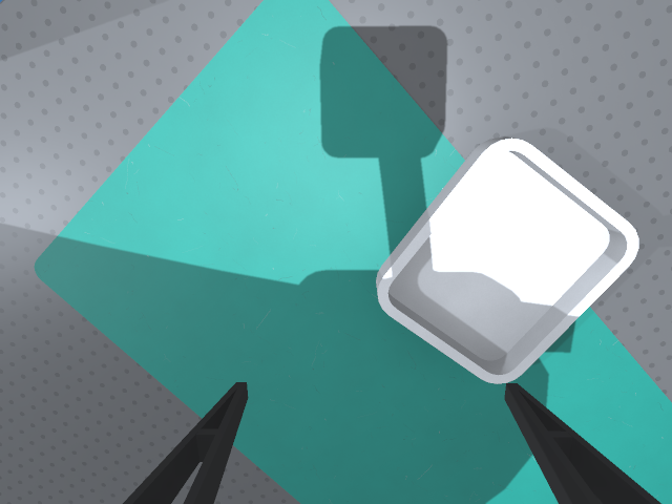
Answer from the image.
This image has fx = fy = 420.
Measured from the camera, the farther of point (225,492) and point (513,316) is point (225,492).
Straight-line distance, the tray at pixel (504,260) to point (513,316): 4 centimeters.
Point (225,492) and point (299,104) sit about 29 centimeters from each other.
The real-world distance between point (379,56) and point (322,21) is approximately 4 centimeters.
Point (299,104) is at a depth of 24 centimeters.
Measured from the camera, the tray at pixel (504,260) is 26 centimeters away.
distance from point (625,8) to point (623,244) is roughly 12 centimeters
